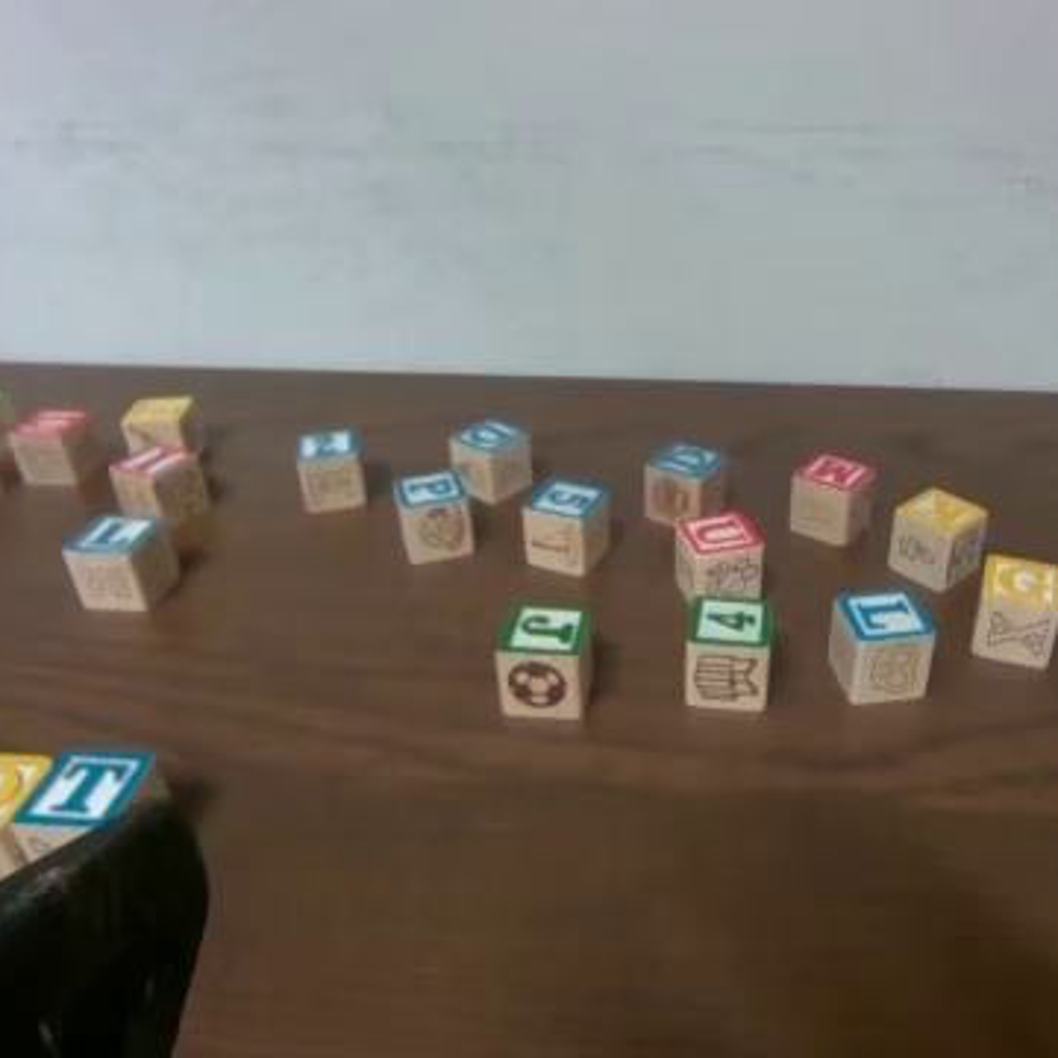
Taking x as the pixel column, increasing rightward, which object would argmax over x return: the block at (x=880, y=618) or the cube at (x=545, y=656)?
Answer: the block
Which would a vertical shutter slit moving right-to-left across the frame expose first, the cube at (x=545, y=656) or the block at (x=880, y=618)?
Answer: the block
